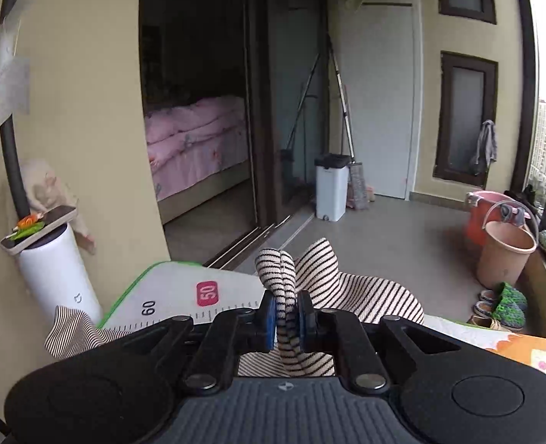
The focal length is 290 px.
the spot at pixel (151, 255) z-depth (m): 0.81
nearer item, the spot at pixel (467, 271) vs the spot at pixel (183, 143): spot at pixel (467, 271)
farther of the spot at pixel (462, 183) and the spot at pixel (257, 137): spot at pixel (462, 183)
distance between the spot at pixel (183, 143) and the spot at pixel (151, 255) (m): 1.01
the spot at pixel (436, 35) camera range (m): 1.47
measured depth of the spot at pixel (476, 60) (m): 1.40
